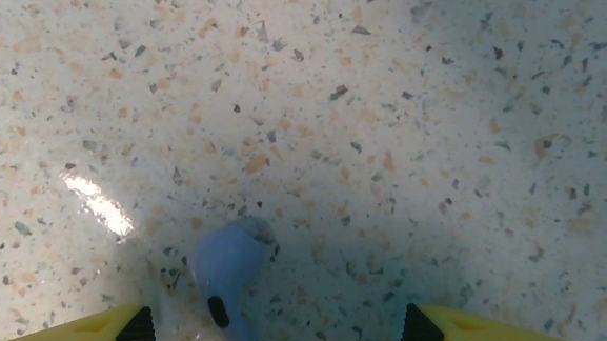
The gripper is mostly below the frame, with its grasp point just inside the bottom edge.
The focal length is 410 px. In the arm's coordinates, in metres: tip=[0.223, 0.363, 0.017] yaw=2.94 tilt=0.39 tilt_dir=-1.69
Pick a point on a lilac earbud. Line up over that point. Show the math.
Lilac earbud: pixel (224, 262)
Going straight down, the gripper lands at: (278, 316)
Error right in the image ≈ -0.011 m
Error up in the image ≈ 0.015 m
Image right, in the arm's axes = (cos(yaw), sin(yaw)) = (cos(2.94), sin(2.94)) = (-0.980, 0.200)
Image up, in the arm's axes = (-sin(yaw), cos(yaw)) = (-0.200, -0.980)
Move = error right * image right + error up * image up = -0.011 * (-0.980, 0.200) + 0.015 * (-0.200, -0.980) = (0.008, -0.017) m
Target = tip + move = (0.223, 0.363) + (0.008, -0.017) = (0.231, 0.346) m
Distance to move = sqrt(0.008^2 + (-0.017)^2) = 0.019 m
Lined up to begin with (within 0.02 m)? 0.019 < 0.02, so yes
